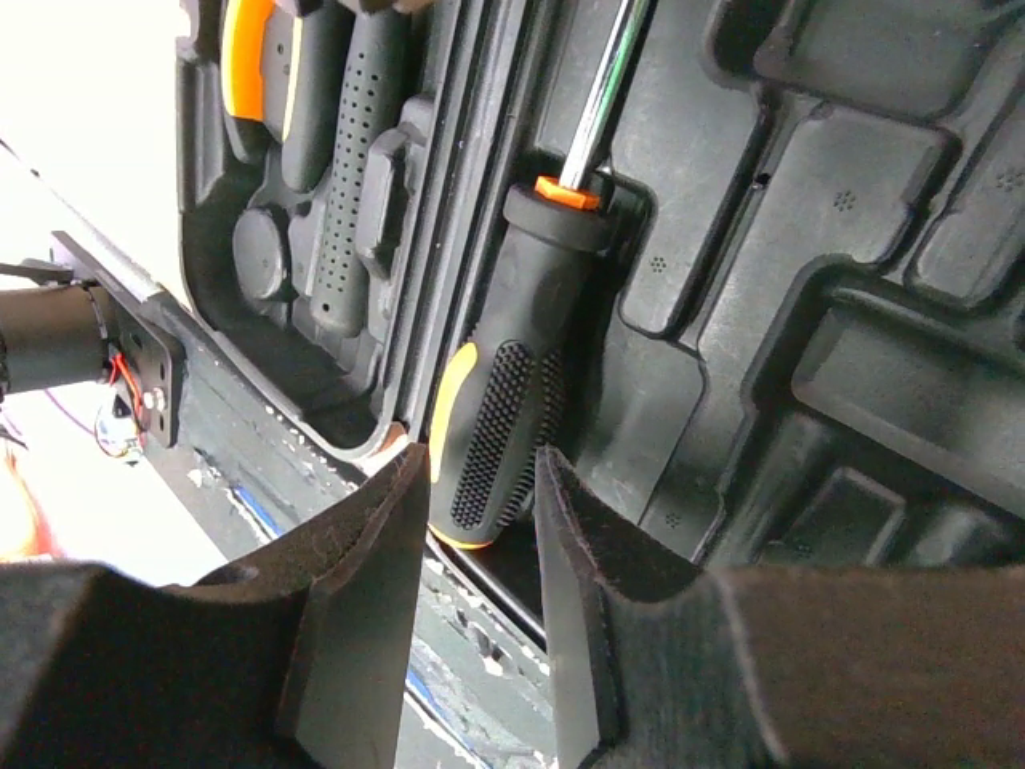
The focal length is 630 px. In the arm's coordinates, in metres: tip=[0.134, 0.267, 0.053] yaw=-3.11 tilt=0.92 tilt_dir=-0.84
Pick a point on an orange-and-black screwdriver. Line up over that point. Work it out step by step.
Orange-and-black screwdriver: at (500, 393)
Going straight down, the gripper lands at: (517, 448)
Offset right in the image ≈ -0.003 m
Offset up in the image ≈ 0.014 m
Image right, in the arm's axes = (cos(yaw), sin(yaw)) = (cos(-3.11), sin(-3.11)) = (-1.000, -0.032)
Image up, in the arm's axes = (-sin(yaw), cos(yaw)) = (0.032, -1.000)
Move = offset right × image right + offset up × image up = -0.003 × (-1.000, -0.032) + 0.014 × (0.032, -1.000) = (0.003, -0.014) m
Target = tip + move = (0.134, 0.267) + (0.003, -0.014) = (0.137, 0.253) m
Distance to move = √(0.003² + (-0.014)²) = 0.014 m
Lined up before moving (within 0.02 m)? 0.014 < 0.02, so yes
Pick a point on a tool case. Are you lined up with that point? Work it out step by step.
Tool case: at (795, 351)
Going straight down, the gripper lands at: (517, 448)
Offset right in the image ≈ 0.062 m
Offset up in the image ≈ 0.030 m
Image right, in the arm's axes = (cos(yaw), sin(yaw)) = (cos(-3.11), sin(-3.11)) = (-1.000, -0.032)
Image up, in the arm's axes = (-sin(yaw), cos(yaw)) = (0.032, -1.000)
Move = offset right × image right + offset up × image up = 0.062 × (-1.000, -0.032) + 0.030 × (0.032, -1.000) = (-0.061, -0.032) m
Target = tip + move = (0.134, 0.267) + (-0.061, -0.032) = (0.073, 0.235) m
Distance to move = √((-0.061)² + (-0.032)²) = 0.069 m
Lined up (within 0.02 m)? 0.069 ≥ 0.02, so no
